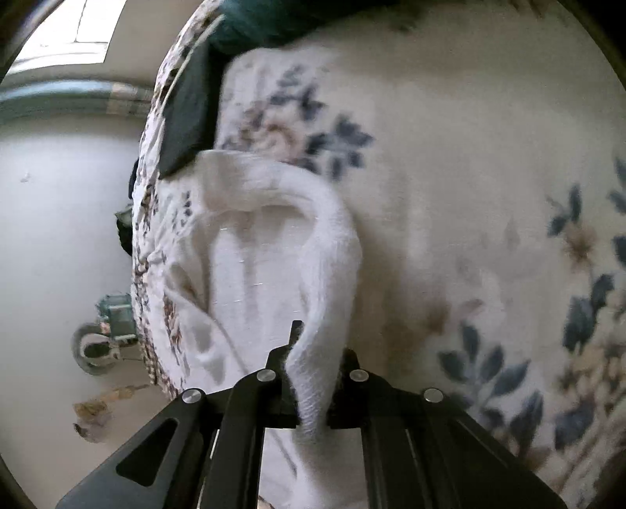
1. The surface at (x=232, y=310) or the surface at (x=469, y=282), farther from camera?
surface at (x=232, y=310)
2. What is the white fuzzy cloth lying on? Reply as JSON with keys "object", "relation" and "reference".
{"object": "white fuzzy cloth", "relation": "on", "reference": "floral bedding"}
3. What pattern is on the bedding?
It has a floral pattern with dark bluish leaves and pale flowers.
4. The blanket located at (x=469, y=176) closer than 0.08 m to the lens? Write 1 for yes and 0 for no.
0
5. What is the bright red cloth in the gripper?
The cloth in the gripper is white, not red, and looks like a soft, fuzzy fabric or garment.
6. Find which of the dark flat cloth located at (x=187, y=114) and the spot located at (x=258, y=266) lies farther from the camera.
dark flat cloth
7. Okay, the surface at (x=171, y=199) versus the surface at (x=376, y=64): which one's closer to the camera?
surface at (x=376, y=64)
